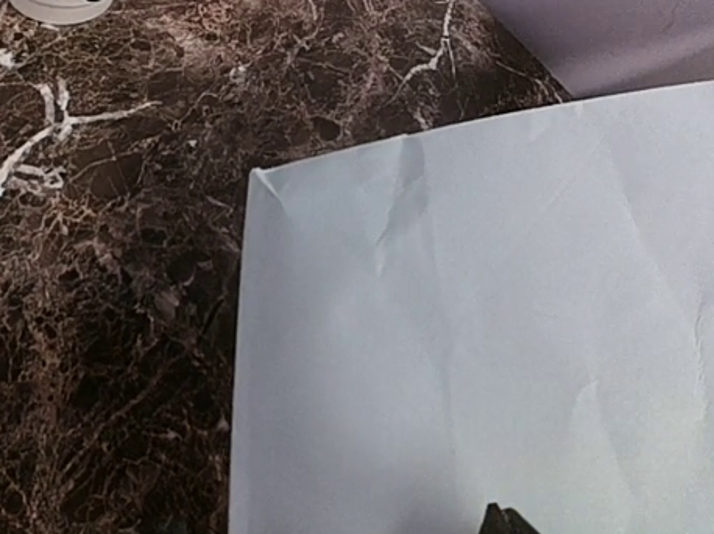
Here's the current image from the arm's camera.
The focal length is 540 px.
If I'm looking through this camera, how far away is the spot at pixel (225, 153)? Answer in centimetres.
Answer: 23.9 cm
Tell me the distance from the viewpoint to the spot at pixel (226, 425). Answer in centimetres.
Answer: 19.3 cm
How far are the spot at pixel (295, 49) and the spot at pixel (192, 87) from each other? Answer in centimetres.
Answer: 7.8 cm
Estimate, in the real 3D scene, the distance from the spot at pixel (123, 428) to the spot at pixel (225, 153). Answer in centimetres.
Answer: 13.1 cm
